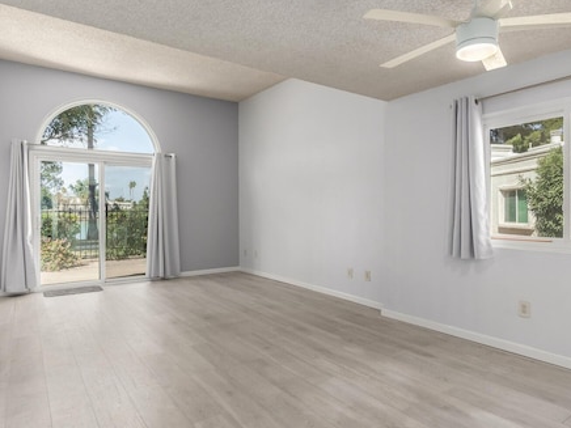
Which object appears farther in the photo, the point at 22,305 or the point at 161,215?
the point at 161,215

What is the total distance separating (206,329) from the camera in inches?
154

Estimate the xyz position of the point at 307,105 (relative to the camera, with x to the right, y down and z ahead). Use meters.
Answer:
(0.34, -1.62, 5.74)

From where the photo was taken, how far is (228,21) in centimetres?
250

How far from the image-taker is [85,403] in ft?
8.18

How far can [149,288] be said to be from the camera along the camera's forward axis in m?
5.89

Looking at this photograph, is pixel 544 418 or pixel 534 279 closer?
pixel 544 418

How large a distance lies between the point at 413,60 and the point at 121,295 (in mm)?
4682

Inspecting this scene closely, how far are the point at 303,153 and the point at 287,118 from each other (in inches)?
28.8

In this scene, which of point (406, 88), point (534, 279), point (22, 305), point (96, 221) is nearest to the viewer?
point (534, 279)

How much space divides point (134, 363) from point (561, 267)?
333 cm

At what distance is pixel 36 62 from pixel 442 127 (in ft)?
17.8

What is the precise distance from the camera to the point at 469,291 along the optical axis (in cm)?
342

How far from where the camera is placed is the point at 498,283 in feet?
10.5

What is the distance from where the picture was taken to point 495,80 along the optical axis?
321 centimetres

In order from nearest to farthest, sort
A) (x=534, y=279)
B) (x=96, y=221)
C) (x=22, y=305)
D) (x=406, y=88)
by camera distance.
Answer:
(x=534, y=279), (x=406, y=88), (x=22, y=305), (x=96, y=221)

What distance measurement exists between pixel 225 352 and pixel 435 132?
2787 millimetres

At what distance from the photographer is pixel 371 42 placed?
8.84ft

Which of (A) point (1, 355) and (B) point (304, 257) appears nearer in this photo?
(A) point (1, 355)

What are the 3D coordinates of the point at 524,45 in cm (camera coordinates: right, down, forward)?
(175, -124, 269)

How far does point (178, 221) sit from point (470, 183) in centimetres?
499

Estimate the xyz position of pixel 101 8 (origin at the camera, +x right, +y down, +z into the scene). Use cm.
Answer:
(-109, -123, 238)

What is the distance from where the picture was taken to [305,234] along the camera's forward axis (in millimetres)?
5810
